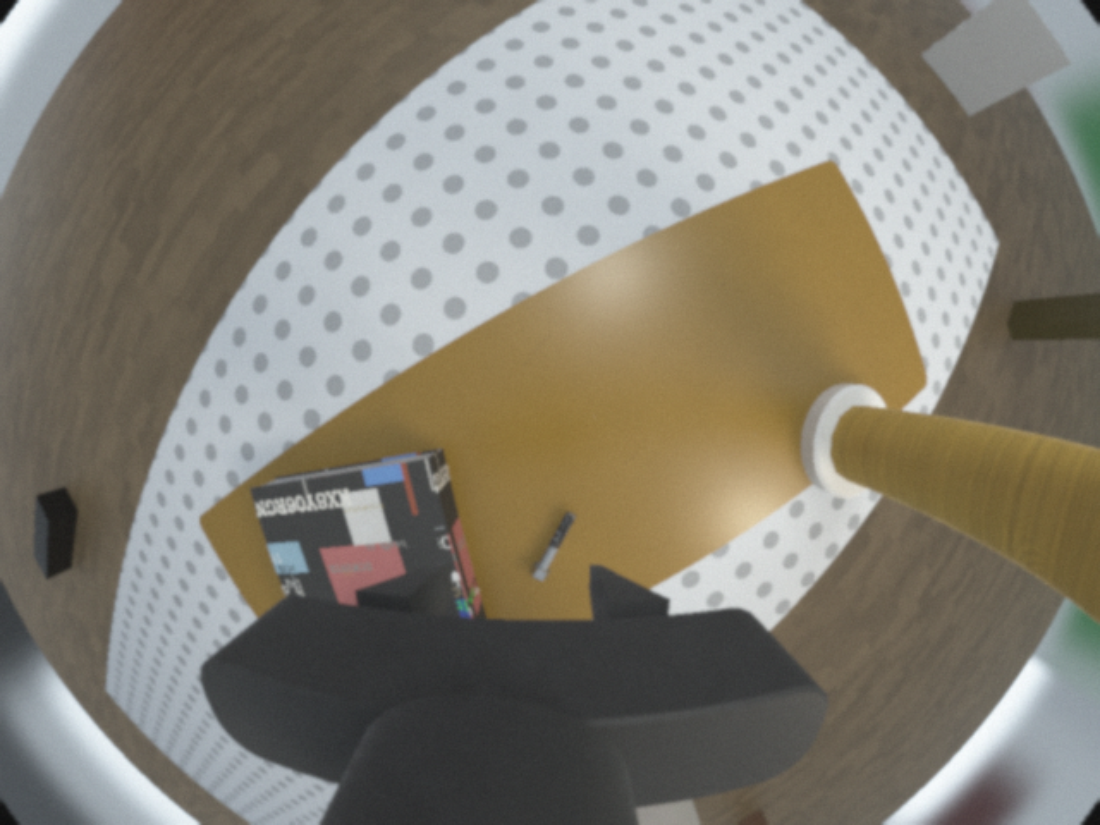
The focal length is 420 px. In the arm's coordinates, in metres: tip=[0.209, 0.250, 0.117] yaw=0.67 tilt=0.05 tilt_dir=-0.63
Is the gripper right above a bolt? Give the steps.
Bolt: at (552, 549)
Going straight down, the gripper lands at: (528, 493)
Error right in the picture ≈ 0.017 m
Error up in the picture ≈ -0.036 m
Picture right, in the arm's axes = (cos(yaw), sin(yaw)) = (cos(0.67), sin(0.67)) = (0.784, 0.621)
Picture up, in the arm's axes = (-sin(yaw), cos(yaw)) = (-0.621, 0.784)
Move = error right × picture right + error up × picture up = 0.017 × (0.784, 0.621) + (-0.036) × (-0.621, 0.784) = (0.036, -0.018) m
Target = tip + move = (0.209, 0.250) + (0.036, -0.018) = (0.245, 0.232) m
Length of the move = √(0.036² + (-0.018)²) = 0.040 m
Lined up (within 0.02 m)? 0.040 ≥ 0.02, so no
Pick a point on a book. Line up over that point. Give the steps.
Book: at (366, 528)
Going straight down, the gripper lands at: (528, 493)
Error right in the picture ≈ -0.103 m
Error up in the picture ≈ -0.016 m
Picture right, in the arm's axes = (cos(yaw), sin(yaw)) = (cos(0.67), sin(0.67)) = (0.784, 0.621)
Picture up, in the arm's axes = (-sin(yaw), cos(yaw)) = (-0.621, 0.784)
Move = error right × picture right + error up × picture up = -0.103 × (0.784, 0.621) + (-0.016) × (-0.621, 0.784) = (-0.071, -0.077) m
Target = tip + move = (0.209, 0.250) + (-0.071, -0.077) = (0.138, 0.173) m
Length of the move = √((-0.071)² + (-0.077)²) = 0.105 m
Lined up to begin with (within 0.02 m)? 0.105 ≥ 0.02, so no
